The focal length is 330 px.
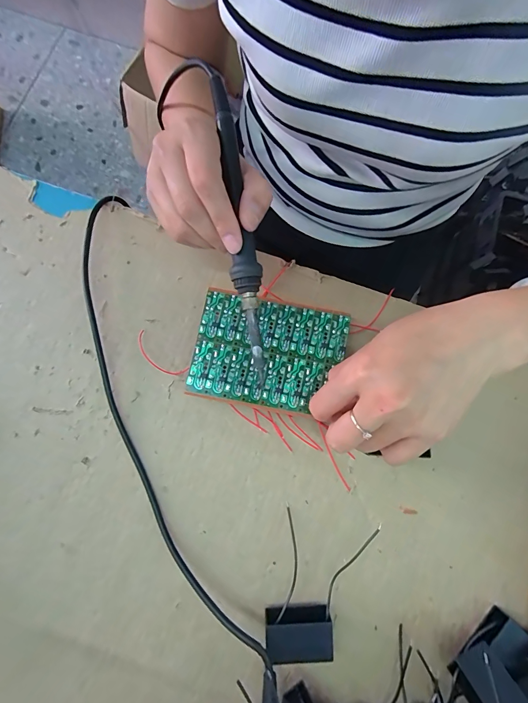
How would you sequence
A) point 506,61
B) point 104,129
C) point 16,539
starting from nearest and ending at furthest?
1. point 506,61
2. point 16,539
3. point 104,129

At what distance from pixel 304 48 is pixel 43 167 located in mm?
1315

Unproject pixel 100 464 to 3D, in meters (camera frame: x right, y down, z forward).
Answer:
(-0.135, 0.093, 0.273)

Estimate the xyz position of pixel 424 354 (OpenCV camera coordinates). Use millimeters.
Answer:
(94, 2, 194)

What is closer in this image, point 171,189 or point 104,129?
point 171,189

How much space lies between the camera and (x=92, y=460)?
273 millimetres

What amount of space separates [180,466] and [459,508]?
0.23 metres

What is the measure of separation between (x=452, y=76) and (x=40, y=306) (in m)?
0.35

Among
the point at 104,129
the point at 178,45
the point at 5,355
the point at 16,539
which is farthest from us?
the point at 104,129

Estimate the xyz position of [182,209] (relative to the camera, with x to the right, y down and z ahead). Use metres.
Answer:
(-0.053, -0.092, 0.214)

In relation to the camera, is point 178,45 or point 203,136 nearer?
point 203,136

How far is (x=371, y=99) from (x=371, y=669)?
1.346 feet

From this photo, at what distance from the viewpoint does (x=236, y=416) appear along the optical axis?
0.928 feet

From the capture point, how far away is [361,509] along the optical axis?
271 mm

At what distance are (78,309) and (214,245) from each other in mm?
150

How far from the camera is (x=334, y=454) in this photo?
0.923 feet

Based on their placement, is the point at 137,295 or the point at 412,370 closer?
the point at 412,370

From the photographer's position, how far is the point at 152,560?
0.859 ft

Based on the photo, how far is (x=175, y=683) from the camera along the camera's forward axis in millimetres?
246

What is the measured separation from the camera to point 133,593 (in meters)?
0.26

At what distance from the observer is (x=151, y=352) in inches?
11.41

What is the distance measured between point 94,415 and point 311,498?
0.19 metres

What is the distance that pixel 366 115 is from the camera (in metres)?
0.23
